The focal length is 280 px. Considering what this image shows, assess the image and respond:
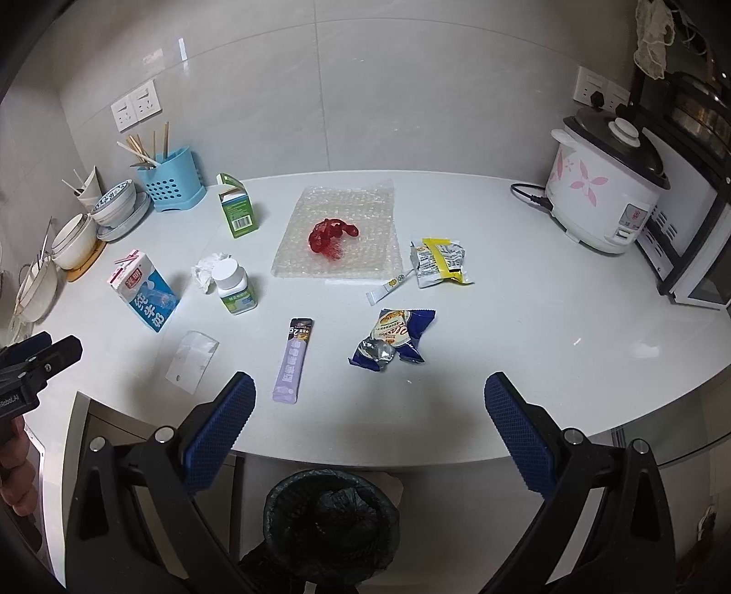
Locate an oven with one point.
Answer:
(699, 256)

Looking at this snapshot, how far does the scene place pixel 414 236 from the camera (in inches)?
17.03

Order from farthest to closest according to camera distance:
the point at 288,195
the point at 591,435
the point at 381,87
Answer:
the point at 288,195 → the point at 381,87 → the point at 591,435

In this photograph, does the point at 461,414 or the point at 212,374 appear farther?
the point at 212,374

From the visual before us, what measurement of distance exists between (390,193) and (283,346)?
343 millimetres

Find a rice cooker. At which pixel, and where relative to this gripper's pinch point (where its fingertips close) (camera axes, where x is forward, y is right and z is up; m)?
(603,192), offset (0.195, 0.382, 0.211)

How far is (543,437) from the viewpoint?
63 mm

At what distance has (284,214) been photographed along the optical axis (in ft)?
1.582

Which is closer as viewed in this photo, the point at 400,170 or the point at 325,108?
the point at 325,108

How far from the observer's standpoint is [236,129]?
0.474 m

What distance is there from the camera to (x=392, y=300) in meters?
0.360

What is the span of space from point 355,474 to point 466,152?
70.8 cm

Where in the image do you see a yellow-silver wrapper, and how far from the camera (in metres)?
[439,263], 0.359 metres

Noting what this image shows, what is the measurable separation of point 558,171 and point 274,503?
0.875 m

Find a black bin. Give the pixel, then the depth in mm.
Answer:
(331, 521), 607 mm

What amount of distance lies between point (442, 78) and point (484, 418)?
54.9 centimetres

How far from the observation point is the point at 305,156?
21.34 inches

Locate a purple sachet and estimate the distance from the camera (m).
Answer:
[293, 361], 0.305 m

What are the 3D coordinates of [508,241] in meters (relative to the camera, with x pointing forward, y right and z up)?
(0.428, 0.229, 0.095)

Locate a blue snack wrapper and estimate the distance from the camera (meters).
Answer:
(395, 341), 0.278 meters

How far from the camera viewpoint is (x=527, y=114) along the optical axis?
423 millimetres

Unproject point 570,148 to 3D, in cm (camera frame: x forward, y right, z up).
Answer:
(34.5, 34.2, 25.8)

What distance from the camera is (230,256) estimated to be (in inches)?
16.59
